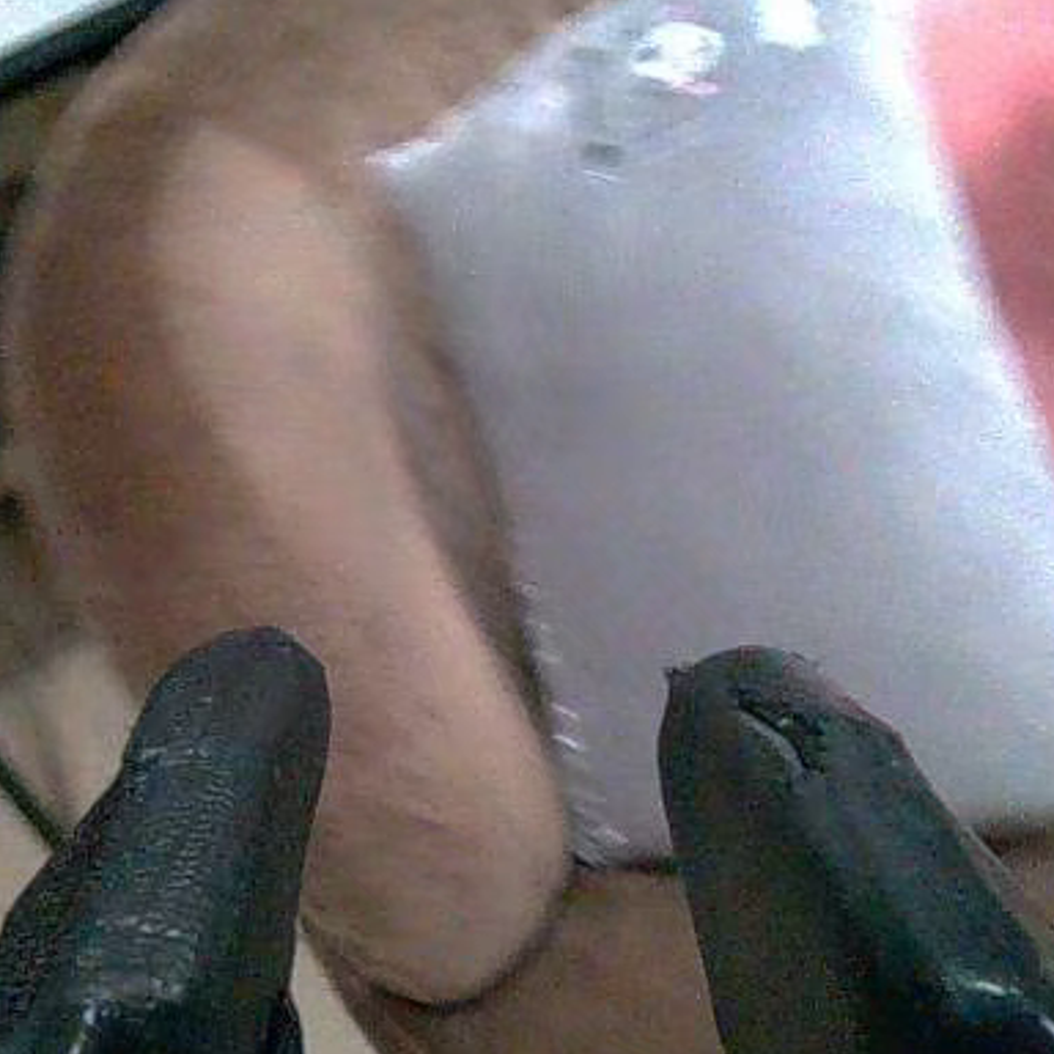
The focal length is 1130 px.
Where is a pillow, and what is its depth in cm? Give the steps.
Location: (736, 358)
Opposite edges: (518, 573), (1014, 356)
Apparent size = sqrt((1014 - 518)^2 + (573 - 356)^2) = 541 px
Real size ≈ 22.1 cm
Depth = focal length * real size / apparent size = 1130 * 22.1 / 541 = 46.2 cm
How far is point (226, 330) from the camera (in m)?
0.515
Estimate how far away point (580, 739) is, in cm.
52.2
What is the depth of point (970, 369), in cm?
42.4
